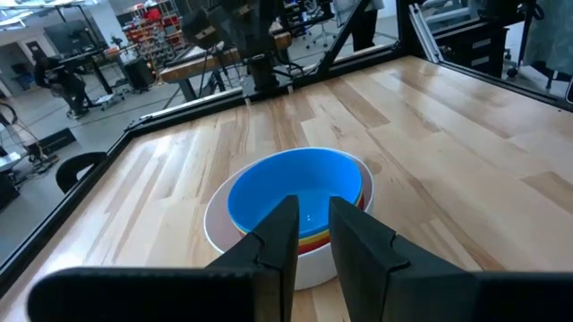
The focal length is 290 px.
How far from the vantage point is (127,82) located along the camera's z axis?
3.649m

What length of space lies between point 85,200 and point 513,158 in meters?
0.625

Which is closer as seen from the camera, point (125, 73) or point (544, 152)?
point (544, 152)

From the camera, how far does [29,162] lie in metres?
3.143

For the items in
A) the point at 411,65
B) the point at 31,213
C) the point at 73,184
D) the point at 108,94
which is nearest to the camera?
the point at 73,184

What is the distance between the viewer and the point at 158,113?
76.2cm

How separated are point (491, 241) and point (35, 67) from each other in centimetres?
444.0

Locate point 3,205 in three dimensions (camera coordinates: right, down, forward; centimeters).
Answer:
(-248.8, 35.4, 250.0)

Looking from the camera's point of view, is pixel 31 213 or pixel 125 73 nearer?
pixel 31 213

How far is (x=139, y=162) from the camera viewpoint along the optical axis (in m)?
0.580

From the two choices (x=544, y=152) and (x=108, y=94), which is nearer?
(x=544, y=152)

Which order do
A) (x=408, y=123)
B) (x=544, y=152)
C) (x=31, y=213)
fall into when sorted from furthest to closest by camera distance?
(x=31, y=213) > (x=408, y=123) > (x=544, y=152)

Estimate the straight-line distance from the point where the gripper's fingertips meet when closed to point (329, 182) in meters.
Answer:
0.201

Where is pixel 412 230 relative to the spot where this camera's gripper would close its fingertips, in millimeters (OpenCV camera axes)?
(103, 41, 155)

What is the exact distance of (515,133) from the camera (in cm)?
34.4

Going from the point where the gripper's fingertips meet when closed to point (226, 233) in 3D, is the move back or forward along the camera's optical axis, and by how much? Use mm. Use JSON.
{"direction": "forward", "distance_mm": 155}

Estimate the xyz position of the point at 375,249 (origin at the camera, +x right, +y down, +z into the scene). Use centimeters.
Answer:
(2.0, 1.9, 6.6)

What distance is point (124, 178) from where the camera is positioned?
531 mm

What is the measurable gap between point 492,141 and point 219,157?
1.293 ft

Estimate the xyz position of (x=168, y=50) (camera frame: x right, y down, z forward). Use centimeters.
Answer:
(-148.2, -140.8, 355.3)

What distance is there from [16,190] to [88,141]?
2.491 ft

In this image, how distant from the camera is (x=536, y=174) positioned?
28.1cm

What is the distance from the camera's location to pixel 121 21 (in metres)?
3.314

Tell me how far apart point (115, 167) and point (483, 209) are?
625 millimetres

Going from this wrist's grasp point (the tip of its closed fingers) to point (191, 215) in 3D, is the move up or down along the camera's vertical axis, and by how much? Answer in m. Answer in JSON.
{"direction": "down", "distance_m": 0.047}

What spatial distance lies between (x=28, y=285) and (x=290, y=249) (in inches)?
16.90

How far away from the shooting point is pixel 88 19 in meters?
3.298
